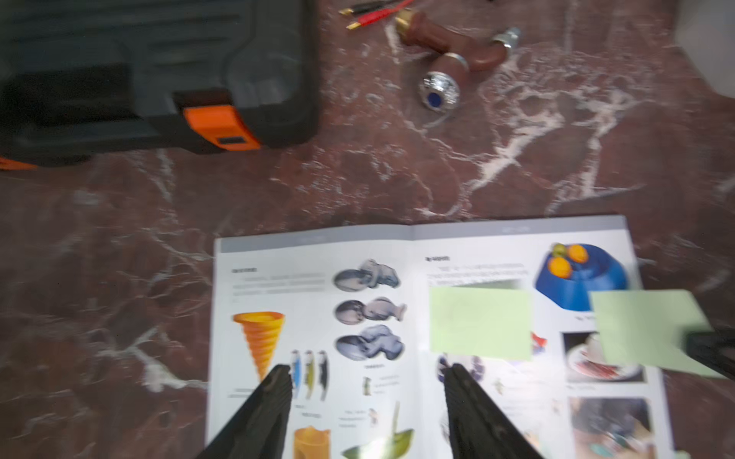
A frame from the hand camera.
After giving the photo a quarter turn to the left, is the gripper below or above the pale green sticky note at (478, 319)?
Below.
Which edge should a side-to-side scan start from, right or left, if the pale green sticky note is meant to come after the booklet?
Left.
